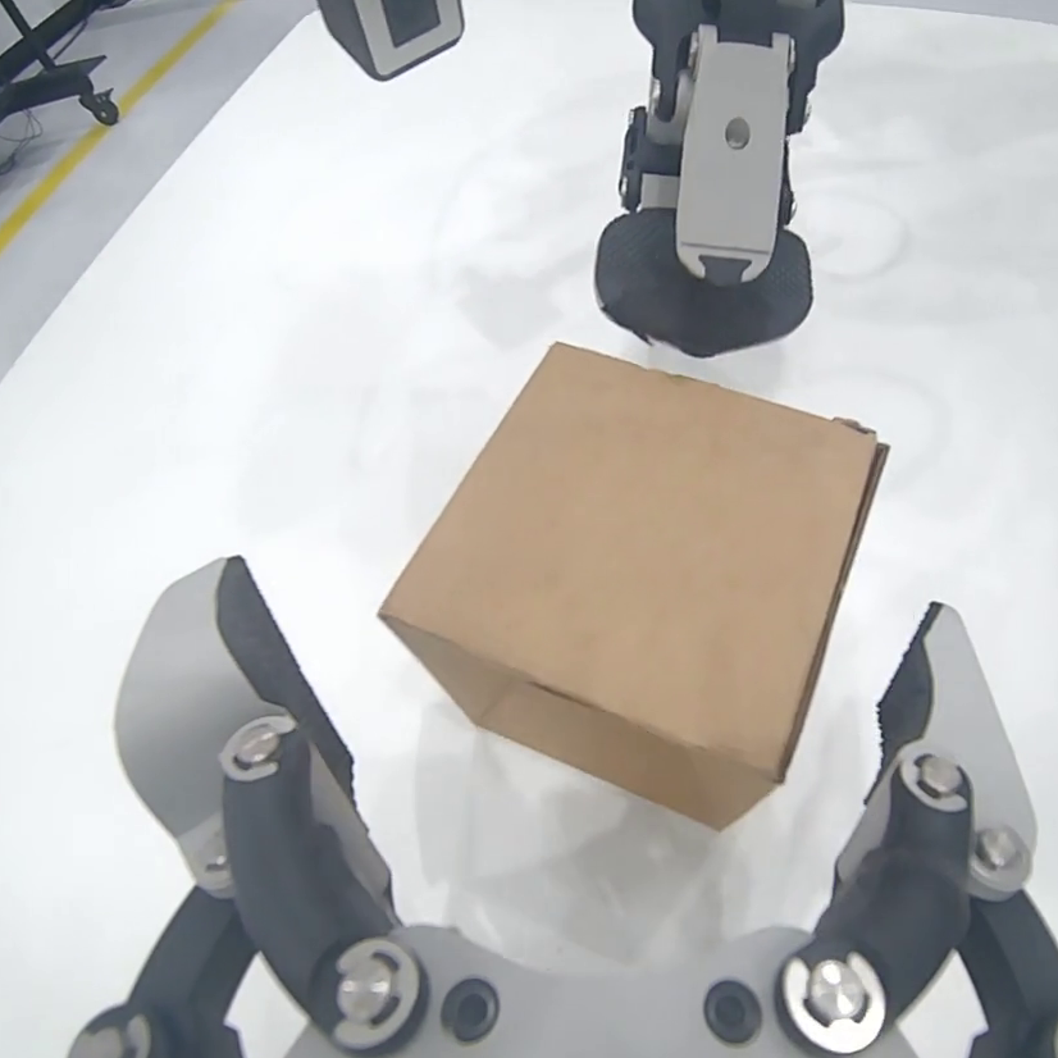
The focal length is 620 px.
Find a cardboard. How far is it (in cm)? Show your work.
Position in the image: (621, 594)
Edge pixels: (460, 486), (825, 644)
Size in the image = √((825 − 460)² + (644 − 486)²) = 398 px
True size ≈ 7.9 cm
Depth = focal length × true size / size in the image = 620 × 7.9 / 398 = 12.3 cm
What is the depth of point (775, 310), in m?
0.170
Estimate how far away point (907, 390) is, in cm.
24.7
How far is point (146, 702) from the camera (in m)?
0.076
